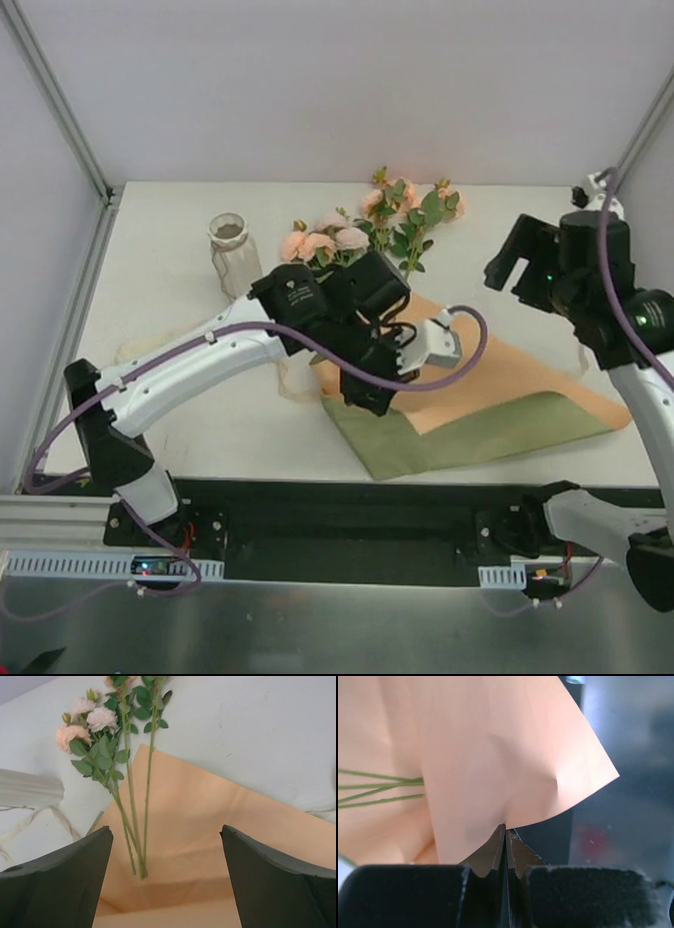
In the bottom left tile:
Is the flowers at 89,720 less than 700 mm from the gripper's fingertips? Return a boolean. true
